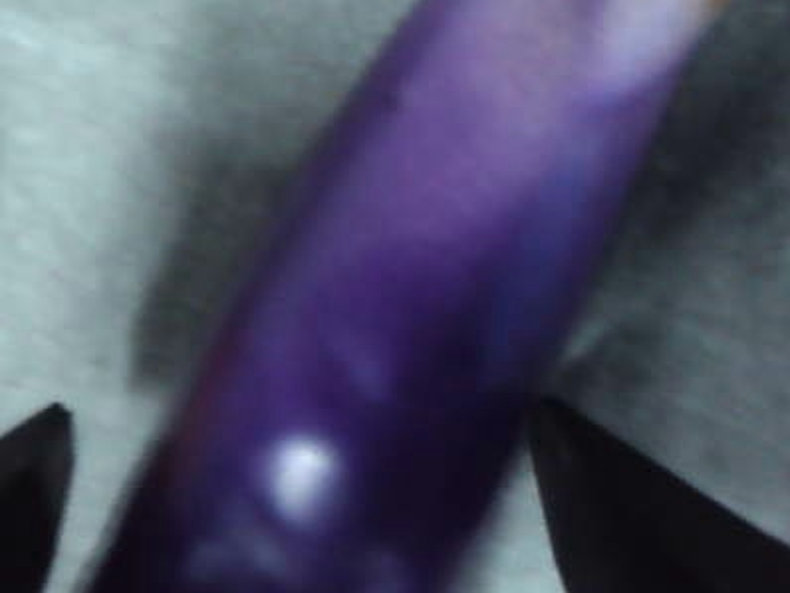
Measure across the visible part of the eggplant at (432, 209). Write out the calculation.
Real size: about 3.4 cm
Edge pixels: (312, 154), (588, 280)
Size in pixels = sqrt((588 - 312)^2 + (280 - 154)^2) = 303 px
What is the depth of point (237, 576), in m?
0.090
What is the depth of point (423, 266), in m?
0.089
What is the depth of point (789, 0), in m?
0.112
